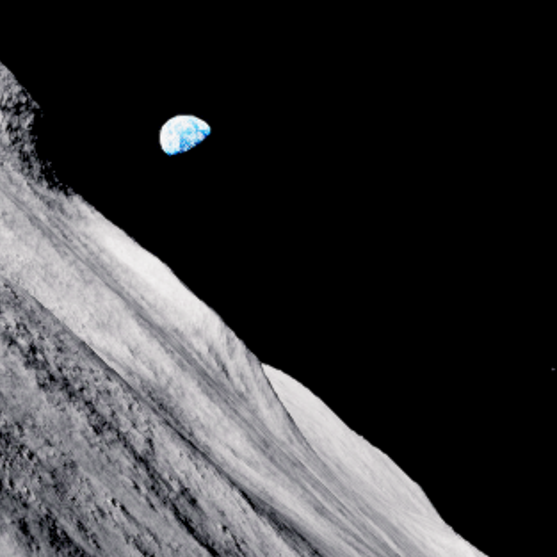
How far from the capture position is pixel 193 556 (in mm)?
23873

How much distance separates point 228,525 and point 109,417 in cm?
1019

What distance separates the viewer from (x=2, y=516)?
49.2ft

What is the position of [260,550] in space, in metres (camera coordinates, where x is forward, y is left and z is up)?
(34.88, 1.11, -17.70)

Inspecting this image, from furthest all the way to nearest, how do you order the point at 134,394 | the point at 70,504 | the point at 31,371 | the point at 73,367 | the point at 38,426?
1. the point at 134,394
2. the point at 73,367
3. the point at 31,371
4. the point at 38,426
5. the point at 70,504

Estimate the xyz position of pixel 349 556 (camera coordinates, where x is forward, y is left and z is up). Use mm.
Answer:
(74656, -9997, -39259)

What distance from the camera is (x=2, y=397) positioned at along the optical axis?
82.7 ft

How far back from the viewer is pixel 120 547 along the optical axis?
61.8 ft

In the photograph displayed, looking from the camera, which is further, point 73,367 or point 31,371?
point 73,367

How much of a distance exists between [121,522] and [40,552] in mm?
7278

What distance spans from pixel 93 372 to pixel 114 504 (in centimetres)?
2360

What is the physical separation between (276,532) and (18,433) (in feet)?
90.5

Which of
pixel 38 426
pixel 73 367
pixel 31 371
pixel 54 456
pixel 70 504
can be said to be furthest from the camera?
pixel 73 367

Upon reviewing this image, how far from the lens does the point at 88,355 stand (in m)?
50.6

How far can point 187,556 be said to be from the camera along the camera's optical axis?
23.3 meters

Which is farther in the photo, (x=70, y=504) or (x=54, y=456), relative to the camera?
(x=54, y=456)

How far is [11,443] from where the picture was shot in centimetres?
2096

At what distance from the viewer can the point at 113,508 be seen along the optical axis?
22.3 meters

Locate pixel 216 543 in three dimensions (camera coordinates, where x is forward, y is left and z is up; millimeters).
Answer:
(28892, 3237, -14159)

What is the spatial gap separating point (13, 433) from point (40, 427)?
2988mm

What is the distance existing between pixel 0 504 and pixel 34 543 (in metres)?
1.59

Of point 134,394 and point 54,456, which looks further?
point 134,394

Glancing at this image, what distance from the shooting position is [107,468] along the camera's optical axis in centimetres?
2711
